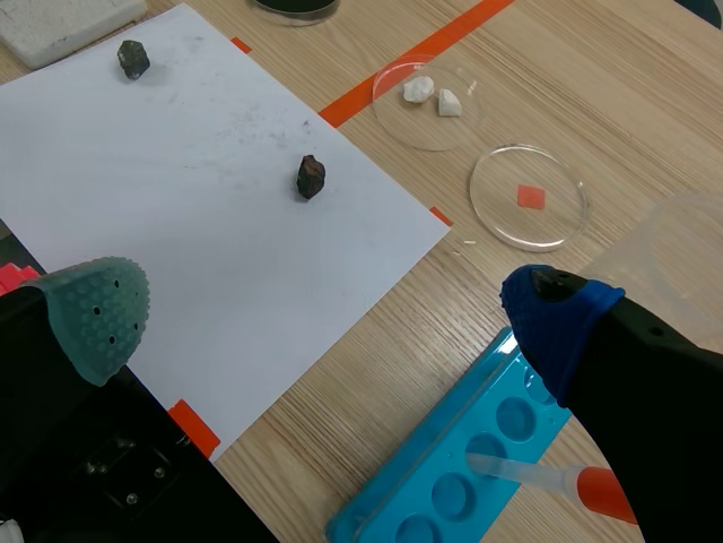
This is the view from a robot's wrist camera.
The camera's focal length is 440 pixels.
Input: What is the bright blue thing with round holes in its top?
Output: It looks like a plastic rack for holding tubes.
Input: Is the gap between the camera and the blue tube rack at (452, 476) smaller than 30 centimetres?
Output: Yes
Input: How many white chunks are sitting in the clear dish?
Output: There are two white chunks in the dish.
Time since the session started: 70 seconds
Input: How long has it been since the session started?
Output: It has been 70 seconds since the session started.
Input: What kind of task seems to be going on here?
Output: Handling mineral samples in a lab
